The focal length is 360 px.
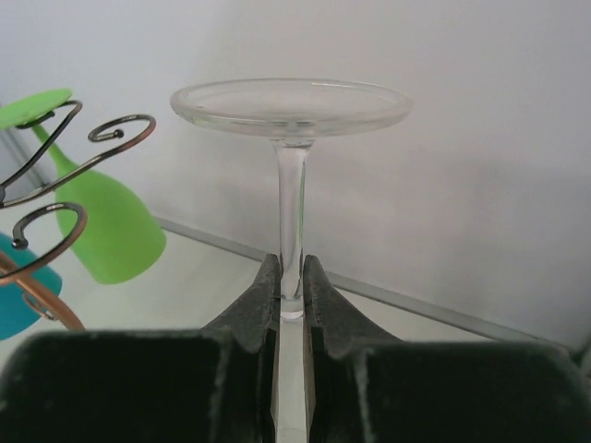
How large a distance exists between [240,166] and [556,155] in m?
0.397

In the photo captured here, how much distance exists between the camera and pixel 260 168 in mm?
534

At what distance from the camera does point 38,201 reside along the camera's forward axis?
86.3 centimetres

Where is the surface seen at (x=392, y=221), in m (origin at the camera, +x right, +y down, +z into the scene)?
(0.124, 0.001, 0.473)

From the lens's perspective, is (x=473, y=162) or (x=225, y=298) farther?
(x=225, y=298)

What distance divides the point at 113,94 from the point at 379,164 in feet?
1.511

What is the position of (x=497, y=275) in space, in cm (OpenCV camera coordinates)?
(24.5, 6.7, 44.1)

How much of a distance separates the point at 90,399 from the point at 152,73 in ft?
1.893

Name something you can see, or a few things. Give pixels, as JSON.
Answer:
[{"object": "wine glass", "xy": [291, 103]}]

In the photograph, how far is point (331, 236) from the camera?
21.62 inches

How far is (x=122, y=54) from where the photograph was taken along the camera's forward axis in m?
0.529

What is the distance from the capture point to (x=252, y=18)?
1.301ft

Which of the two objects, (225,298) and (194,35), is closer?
(194,35)

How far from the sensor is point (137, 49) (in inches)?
19.99

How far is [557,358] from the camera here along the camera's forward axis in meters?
0.033

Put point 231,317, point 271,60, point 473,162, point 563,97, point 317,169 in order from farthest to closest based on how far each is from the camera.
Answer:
point 317,169, point 271,60, point 473,162, point 563,97, point 231,317

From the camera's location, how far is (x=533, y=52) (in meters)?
0.294

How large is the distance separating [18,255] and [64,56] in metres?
0.440
